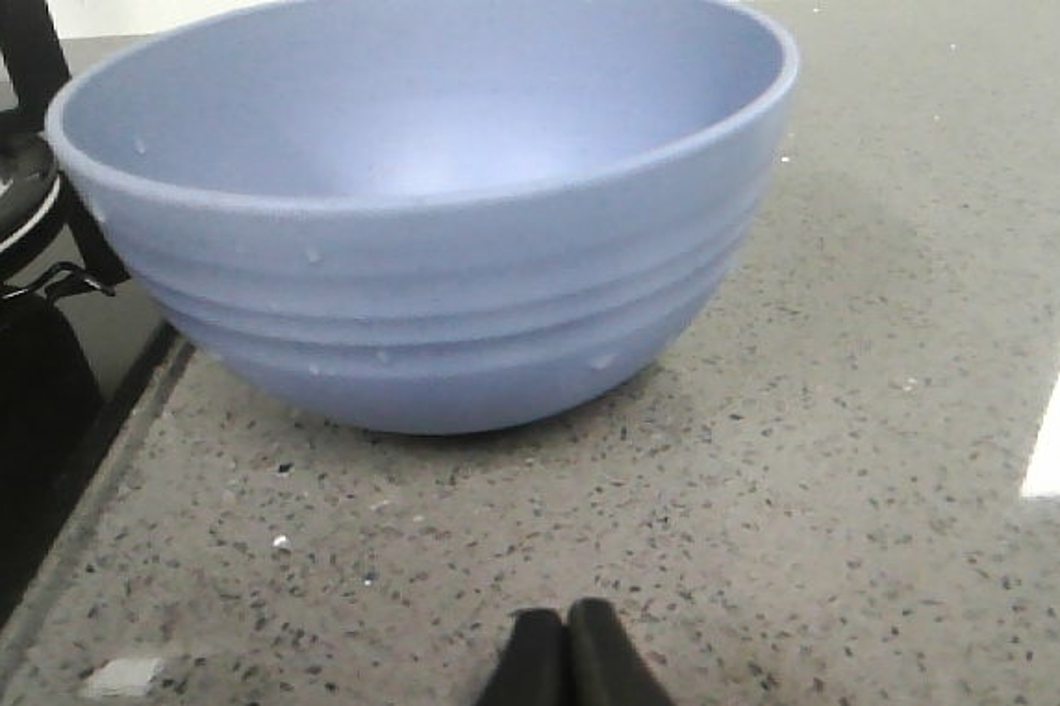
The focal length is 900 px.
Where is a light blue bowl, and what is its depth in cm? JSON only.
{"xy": [434, 223], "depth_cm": 13.2}
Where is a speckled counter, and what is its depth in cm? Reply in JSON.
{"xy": [803, 558], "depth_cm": 17.4}
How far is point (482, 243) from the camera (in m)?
0.136
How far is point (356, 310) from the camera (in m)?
0.146
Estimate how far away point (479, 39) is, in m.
0.254
